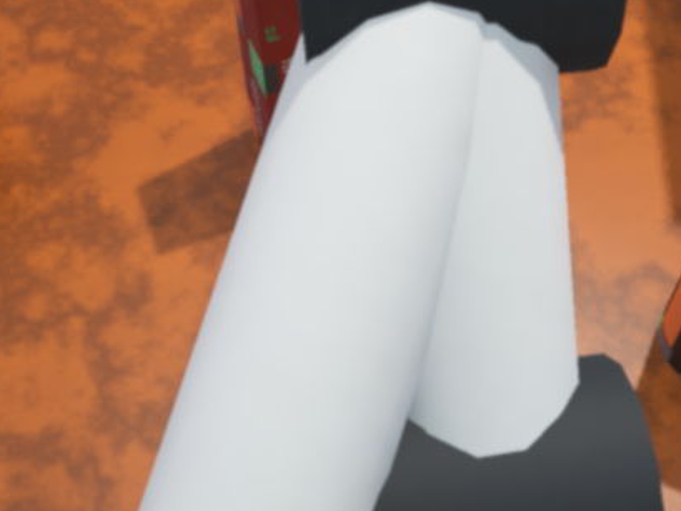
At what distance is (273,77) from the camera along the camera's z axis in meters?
0.487

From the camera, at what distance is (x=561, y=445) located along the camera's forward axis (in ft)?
0.823

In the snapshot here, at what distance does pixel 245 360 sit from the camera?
0.231 meters

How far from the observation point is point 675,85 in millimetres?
586

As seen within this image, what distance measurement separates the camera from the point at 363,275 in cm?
23.0

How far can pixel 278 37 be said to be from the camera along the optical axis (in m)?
0.467
